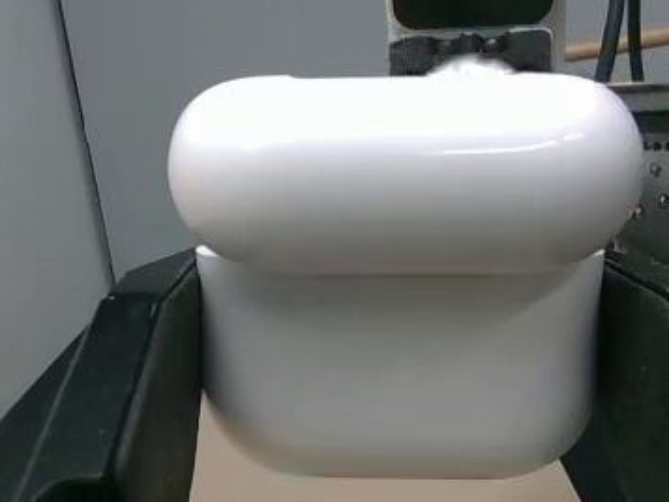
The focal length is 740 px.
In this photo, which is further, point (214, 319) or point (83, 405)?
point (214, 319)

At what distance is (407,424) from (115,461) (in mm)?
40

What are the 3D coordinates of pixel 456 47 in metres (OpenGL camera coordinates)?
(0.031, 0.052, -0.187)

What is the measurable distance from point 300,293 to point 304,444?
20mm

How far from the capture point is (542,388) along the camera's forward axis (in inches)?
3.46

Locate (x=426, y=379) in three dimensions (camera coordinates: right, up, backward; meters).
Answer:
(0.011, -0.015, -0.089)

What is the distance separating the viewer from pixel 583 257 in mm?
80

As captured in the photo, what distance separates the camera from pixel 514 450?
0.295ft

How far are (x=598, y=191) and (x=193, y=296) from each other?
1.88 inches

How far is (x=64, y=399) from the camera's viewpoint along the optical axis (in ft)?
0.216

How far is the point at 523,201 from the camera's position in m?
0.074

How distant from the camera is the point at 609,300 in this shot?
3.46 inches

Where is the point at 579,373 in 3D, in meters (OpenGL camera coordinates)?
(0.029, -0.015, -0.088)

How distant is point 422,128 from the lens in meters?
0.075

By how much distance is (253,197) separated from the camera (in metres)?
0.077

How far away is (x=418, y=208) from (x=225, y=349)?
0.105 feet

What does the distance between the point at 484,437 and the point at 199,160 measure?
4.7 cm

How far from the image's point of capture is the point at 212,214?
0.079m
